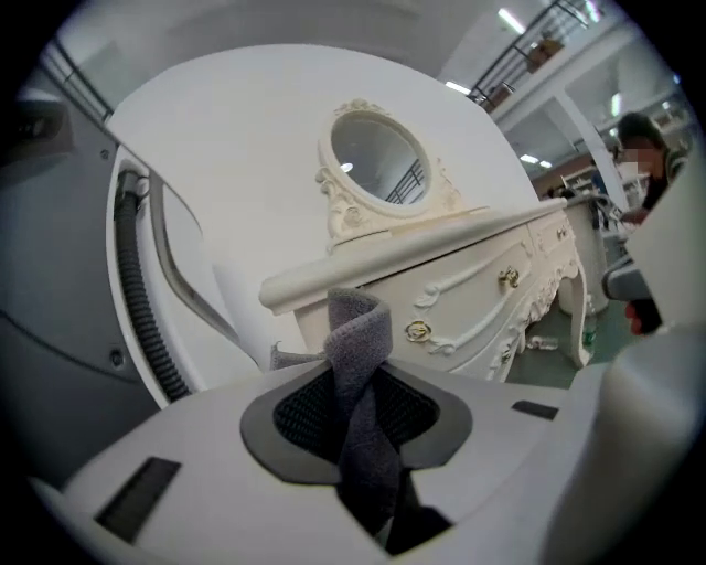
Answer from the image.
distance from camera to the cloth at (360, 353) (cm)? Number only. 8.5
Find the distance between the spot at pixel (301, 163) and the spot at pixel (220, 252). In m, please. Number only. 0.447
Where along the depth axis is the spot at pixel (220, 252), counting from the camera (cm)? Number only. 48.7
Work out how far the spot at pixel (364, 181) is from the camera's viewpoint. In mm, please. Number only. 631
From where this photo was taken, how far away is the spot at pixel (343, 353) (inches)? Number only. 3.4
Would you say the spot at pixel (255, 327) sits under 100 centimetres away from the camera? yes
